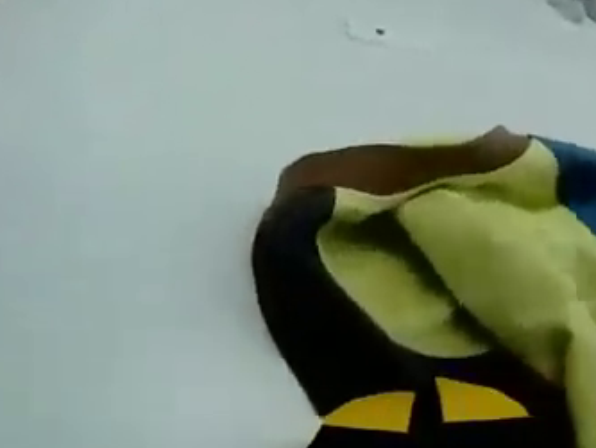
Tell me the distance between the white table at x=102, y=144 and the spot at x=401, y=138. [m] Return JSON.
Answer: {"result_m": 0.172}
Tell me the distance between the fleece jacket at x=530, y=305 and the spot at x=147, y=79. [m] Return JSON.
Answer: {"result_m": 0.244}
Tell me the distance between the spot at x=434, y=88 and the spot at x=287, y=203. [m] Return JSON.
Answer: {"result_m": 0.175}
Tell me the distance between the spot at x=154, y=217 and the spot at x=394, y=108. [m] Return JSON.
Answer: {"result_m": 0.163}
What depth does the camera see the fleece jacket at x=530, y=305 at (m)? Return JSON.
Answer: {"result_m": 0.117}
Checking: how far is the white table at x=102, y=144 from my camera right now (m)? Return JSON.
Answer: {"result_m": 0.184}
